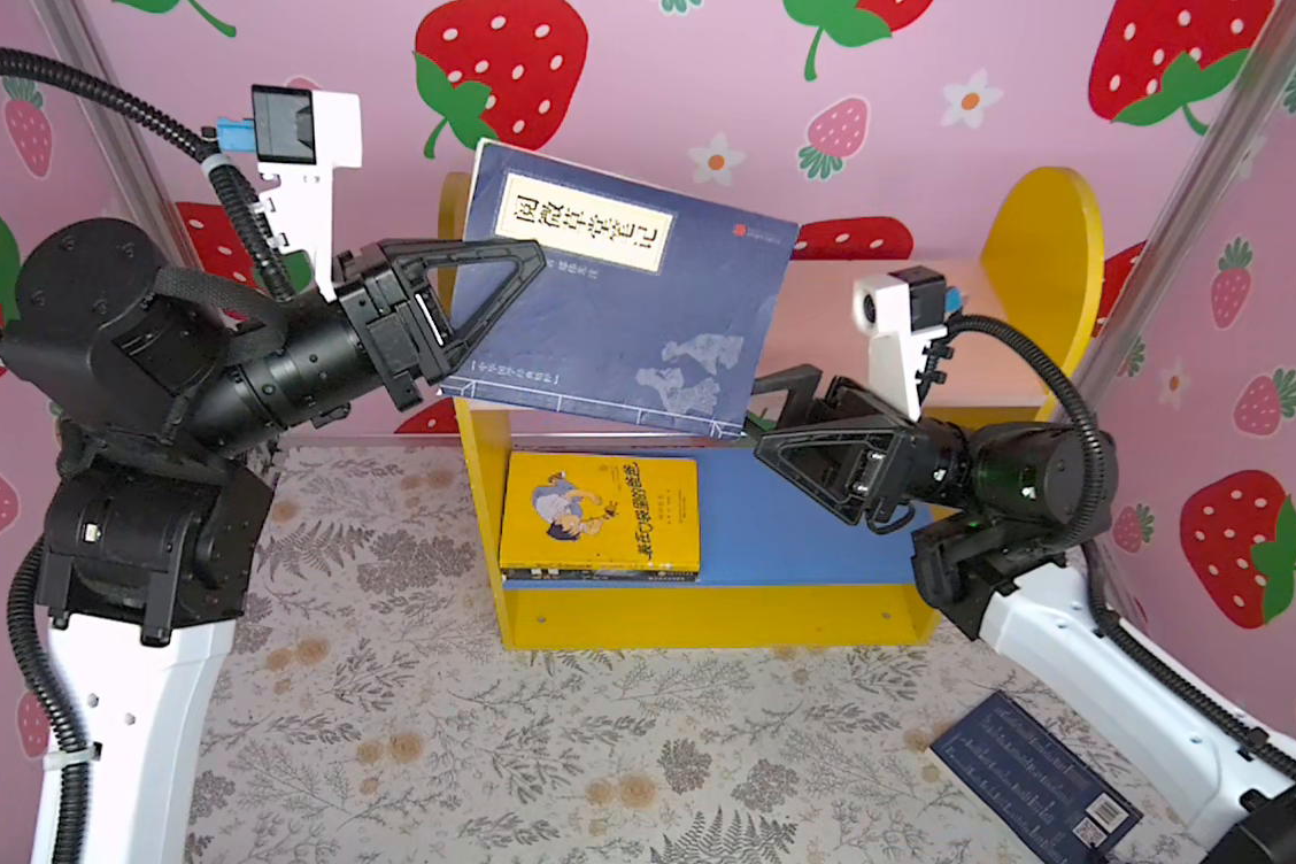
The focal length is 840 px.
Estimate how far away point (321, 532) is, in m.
1.136
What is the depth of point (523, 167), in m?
0.412
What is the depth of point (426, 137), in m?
0.944
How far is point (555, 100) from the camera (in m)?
0.911
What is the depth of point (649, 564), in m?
0.876
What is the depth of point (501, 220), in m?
0.425
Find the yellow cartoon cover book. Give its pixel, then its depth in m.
(568, 518), 0.908 m
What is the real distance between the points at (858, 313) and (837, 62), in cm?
50.9
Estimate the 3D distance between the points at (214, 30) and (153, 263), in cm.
69.0
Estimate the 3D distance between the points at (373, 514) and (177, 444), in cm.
81.5
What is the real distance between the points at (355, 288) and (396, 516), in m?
0.812
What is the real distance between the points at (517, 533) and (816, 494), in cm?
45.6
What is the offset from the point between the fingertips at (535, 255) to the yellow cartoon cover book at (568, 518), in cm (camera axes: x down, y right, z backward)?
13.7, -1.1, -46.8
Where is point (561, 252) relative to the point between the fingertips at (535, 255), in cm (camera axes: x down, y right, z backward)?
-0.2, 1.3, 0.0
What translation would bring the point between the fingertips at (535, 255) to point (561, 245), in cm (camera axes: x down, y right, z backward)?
-0.4, 1.4, 0.4
